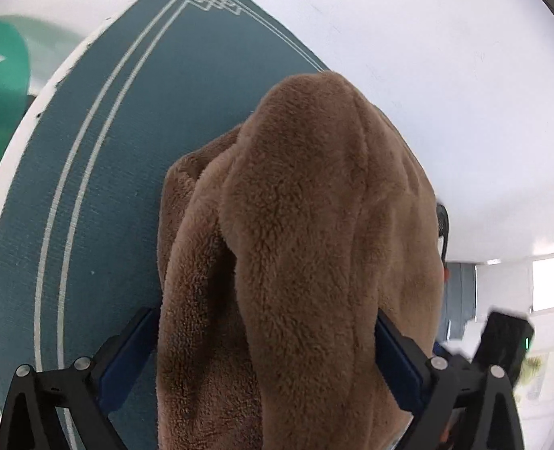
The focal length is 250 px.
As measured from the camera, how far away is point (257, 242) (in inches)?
2.94

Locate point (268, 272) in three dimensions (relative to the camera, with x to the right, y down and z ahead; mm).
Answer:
(-3, 14, 73)

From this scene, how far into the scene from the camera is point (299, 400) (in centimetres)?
6.7

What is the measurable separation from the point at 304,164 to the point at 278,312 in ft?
0.155

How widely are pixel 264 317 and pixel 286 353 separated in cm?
1.4

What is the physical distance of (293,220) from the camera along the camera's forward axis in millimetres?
76

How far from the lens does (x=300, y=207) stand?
0.251 ft

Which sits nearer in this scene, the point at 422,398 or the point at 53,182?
the point at 422,398

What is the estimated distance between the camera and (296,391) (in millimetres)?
67

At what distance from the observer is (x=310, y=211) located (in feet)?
0.253

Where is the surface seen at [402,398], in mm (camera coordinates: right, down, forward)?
(45, 60, 62)

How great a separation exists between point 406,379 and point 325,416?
0.031 m

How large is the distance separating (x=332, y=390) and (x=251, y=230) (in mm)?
61

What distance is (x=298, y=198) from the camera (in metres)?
0.077

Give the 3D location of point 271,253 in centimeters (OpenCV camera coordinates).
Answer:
(-0.2, 0.9, 7.4)

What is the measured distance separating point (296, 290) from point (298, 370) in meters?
0.027

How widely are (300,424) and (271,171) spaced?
0.289ft

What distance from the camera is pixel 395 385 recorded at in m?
0.069

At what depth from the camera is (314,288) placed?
7.3cm
